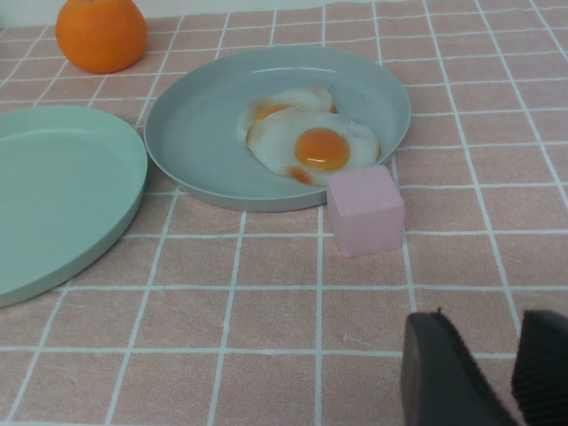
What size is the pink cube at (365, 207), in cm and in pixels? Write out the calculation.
Real span ≈ 4.7 cm
Opposite edges: (359, 170), (373, 253)
Span in the image = √((373 − 359)² + (253 − 170)²) = 84 px
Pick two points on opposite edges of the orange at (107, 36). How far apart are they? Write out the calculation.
Real span ≈ 7.5 cm
Opposite edges: (55, 36), (147, 36)
Span in the image = 147 − 55 = 92 px
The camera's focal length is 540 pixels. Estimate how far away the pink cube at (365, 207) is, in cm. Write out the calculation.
Depth = focal length × real span ÷ span in the image = 540 × 4.7 ÷ 84 = 30.2 cm
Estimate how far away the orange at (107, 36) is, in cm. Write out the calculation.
Depth = focal length × real span ÷ span in the image = 540 × 7.5 ÷ 92 = 44.0 cm
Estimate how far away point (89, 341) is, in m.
0.279
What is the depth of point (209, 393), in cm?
25.1
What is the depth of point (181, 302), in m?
0.290
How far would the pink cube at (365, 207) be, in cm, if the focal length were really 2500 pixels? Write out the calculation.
Depth = focal length × real span ÷ span in the image = 2500 × 4.7 ÷ 84 = 139.9 cm
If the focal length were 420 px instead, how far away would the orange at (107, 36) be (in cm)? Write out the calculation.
Depth = focal length × real span ÷ span in the image = 420 × 7.5 ÷ 92 = 34.2 cm
